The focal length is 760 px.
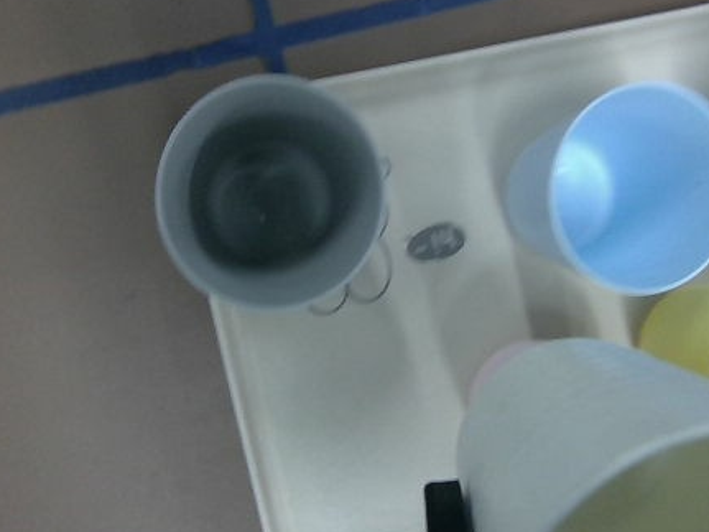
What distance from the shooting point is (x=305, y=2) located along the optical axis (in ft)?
1.184

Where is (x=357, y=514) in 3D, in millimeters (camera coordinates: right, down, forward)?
(2, 118, 365)

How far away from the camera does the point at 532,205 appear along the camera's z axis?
0.323 meters

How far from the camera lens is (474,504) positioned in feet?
0.482

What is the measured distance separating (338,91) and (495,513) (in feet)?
0.841

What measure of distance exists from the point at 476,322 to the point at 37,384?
0.203m

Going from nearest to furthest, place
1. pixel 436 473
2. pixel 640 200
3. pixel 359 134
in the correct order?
1. pixel 359 134
2. pixel 640 200
3. pixel 436 473

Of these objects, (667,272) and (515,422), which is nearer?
(515,422)

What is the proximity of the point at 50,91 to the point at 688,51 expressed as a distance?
313mm

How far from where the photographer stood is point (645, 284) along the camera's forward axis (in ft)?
1.008

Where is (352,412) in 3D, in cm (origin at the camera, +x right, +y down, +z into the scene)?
(-0.1, 7.0, 36.7)

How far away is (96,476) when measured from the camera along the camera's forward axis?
1.166 ft

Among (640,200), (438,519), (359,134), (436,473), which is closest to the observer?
(438,519)

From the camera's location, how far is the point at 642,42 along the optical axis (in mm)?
378

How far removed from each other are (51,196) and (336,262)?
0.447 ft

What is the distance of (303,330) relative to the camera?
365mm

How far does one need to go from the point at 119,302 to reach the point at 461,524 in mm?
247

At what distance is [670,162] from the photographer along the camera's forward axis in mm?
322

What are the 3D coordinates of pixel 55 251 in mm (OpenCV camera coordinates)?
(-132, -7, 348)

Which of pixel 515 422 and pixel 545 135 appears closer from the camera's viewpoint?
pixel 515 422

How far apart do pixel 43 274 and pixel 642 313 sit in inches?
11.29

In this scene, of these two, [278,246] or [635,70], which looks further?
[635,70]

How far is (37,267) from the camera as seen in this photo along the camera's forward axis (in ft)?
1.140
